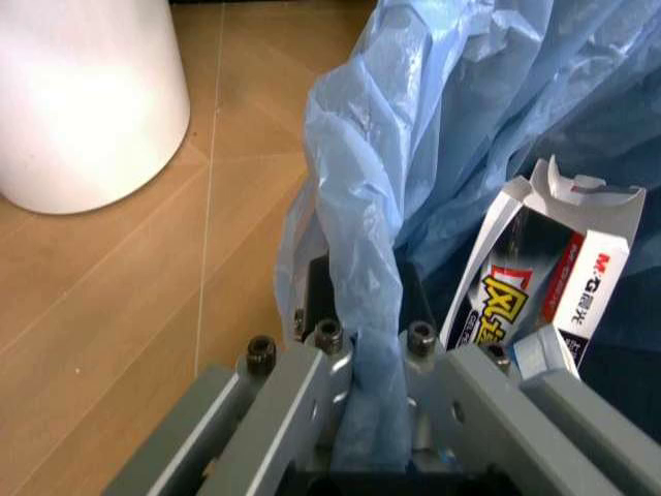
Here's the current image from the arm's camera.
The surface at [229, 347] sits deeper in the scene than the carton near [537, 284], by 28 centimetres.
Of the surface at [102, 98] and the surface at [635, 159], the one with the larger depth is the surface at [102, 98].
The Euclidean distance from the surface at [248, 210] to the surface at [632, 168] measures 49 centimetres.
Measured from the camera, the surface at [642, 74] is 16 centimetres away.
